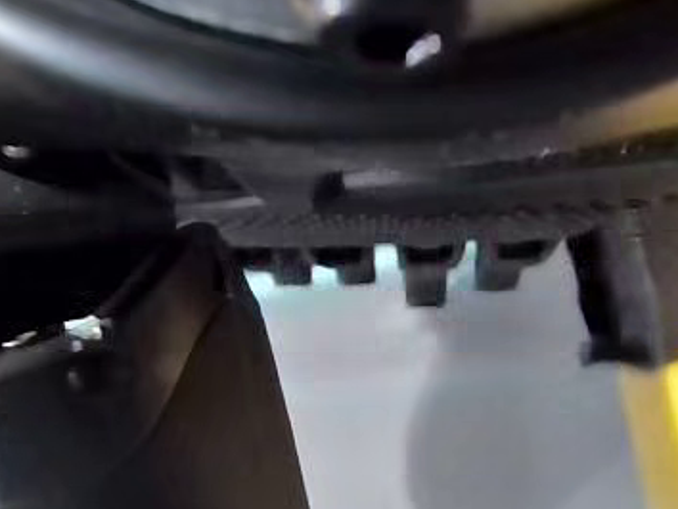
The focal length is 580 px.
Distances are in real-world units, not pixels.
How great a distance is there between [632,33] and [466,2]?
16 millimetres

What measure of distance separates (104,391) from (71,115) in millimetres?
30

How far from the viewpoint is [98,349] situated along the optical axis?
47 mm

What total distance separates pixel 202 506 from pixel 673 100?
0.061 metres

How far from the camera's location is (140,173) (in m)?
0.069

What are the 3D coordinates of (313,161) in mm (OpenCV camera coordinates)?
(-3, -10, 64)

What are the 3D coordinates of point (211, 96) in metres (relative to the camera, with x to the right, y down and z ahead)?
(-0.013, -0.016, 0.060)

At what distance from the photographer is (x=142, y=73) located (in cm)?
6.0

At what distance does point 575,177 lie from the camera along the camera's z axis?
71 mm

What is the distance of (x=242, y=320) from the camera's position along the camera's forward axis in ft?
0.219

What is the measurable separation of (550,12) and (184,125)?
3.8 centimetres

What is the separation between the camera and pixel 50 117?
2.38 inches

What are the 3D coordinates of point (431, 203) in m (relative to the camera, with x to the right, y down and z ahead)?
(0.012, -0.006, 0.075)

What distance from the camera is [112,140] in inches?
2.49

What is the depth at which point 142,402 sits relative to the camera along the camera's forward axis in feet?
0.156

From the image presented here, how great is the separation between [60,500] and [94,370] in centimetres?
1.5

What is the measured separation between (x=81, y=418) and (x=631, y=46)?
60 millimetres

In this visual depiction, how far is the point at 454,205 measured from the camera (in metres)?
0.075
